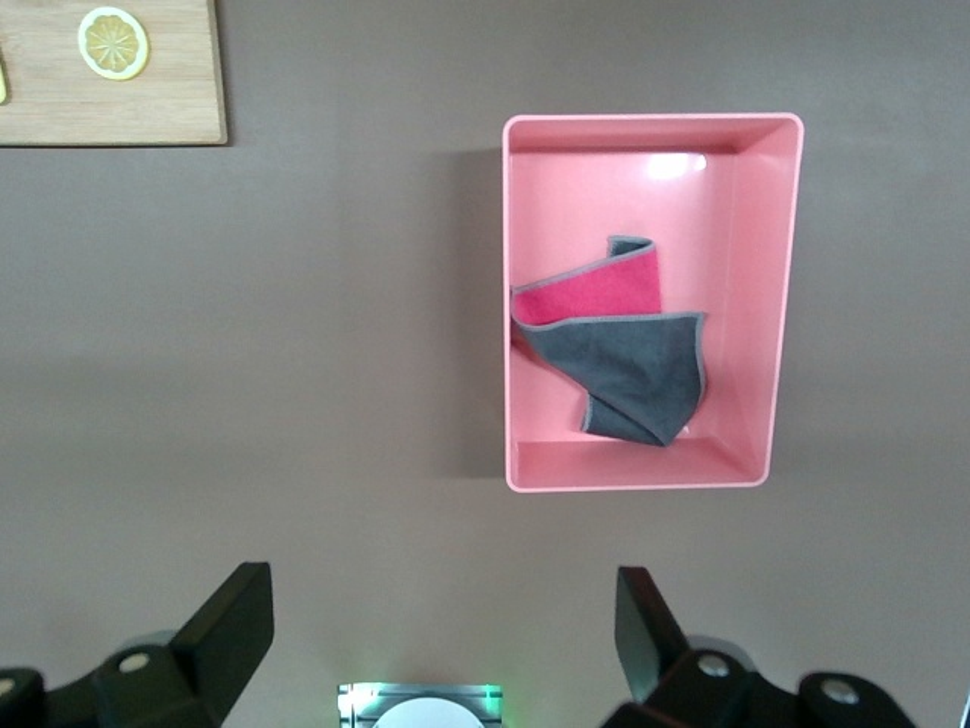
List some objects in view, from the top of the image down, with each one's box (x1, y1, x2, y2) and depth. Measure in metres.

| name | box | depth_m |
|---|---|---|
| wooden cutting board | [0, 0, 227, 146] | 0.526 |
| lemon slice | [77, 6, 150, 80] | 0.514 |
| pink plastic tray | [503, 114, 803, 491] | 0.569 |
| pink and gray cloth | [511, 235, 705, 446] | 0.582 |

